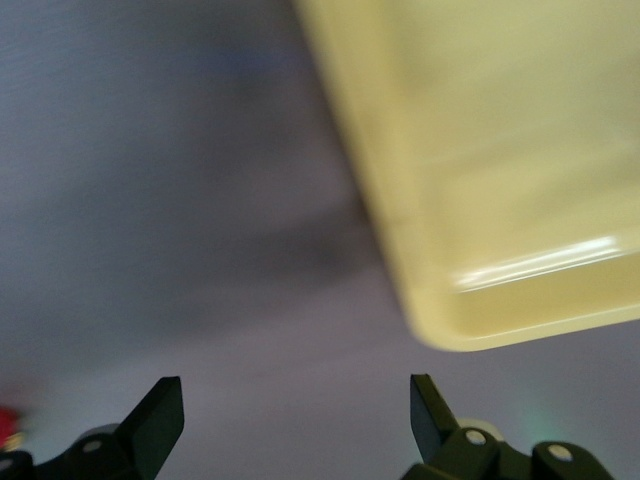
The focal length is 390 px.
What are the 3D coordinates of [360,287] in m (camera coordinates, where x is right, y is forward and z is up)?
(0.024, 0.242, -0.029)

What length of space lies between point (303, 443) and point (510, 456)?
0.322 meters

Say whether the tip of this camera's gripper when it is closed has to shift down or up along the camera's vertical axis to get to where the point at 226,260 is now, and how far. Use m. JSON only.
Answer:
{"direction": "up", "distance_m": 0.049}

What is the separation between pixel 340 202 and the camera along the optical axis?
7.93 inches

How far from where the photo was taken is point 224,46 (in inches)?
6.03

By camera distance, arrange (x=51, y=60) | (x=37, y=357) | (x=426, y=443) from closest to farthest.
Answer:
1. (x=426, y=443)
2. (x=51, y=60)
3. (x=37, y=357)

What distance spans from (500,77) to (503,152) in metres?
0.036

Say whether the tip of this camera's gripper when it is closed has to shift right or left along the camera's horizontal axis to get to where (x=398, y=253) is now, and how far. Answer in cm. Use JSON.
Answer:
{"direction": "right", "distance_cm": 4.8}

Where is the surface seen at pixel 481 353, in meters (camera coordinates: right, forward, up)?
(0.119, 0.288, -0.084)

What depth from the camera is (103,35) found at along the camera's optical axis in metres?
0.150

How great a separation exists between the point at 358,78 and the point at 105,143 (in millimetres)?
122

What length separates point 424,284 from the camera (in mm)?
204

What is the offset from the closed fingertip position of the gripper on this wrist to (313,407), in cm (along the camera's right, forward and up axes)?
(0.3, 17.4, -8.5)

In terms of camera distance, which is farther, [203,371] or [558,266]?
[203,371]

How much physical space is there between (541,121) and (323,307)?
0.160 metres

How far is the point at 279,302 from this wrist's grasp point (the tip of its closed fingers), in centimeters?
9.0

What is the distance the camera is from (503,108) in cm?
17.0

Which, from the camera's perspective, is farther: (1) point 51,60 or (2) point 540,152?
(2) point 540,152

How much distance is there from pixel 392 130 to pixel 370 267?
0.091 meters

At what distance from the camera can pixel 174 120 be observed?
0.172m

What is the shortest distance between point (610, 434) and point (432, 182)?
1.195 ft

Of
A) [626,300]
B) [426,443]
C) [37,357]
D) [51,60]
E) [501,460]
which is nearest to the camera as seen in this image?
[501,460]

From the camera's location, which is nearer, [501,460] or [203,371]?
[501,460]

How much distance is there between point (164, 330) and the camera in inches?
10.51

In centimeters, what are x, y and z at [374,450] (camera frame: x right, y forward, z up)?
(5.4, 39.6, -21.5)

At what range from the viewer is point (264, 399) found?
328 mm

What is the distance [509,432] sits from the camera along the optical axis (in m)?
0.372
